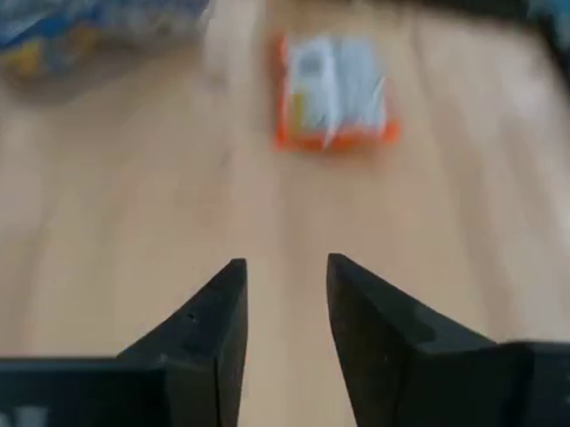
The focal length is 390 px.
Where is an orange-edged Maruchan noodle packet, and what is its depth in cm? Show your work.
Location: (335, 116)
Opposite edges: (333, 37), (337, 150)
Size in the image = √((337 - 333)² + (150 - 37)²) = 113 px
Physical size ≈ 11.4 cm
Distance from the camera = focal length · physical size / size in the image = 390 · 11.4 / 113 = 39.3 cm
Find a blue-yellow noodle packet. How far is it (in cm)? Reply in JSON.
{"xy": [39, 34], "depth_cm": 30.1}
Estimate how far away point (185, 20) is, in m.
0.388
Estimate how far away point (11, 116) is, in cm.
33.0
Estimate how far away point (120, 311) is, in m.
0.286
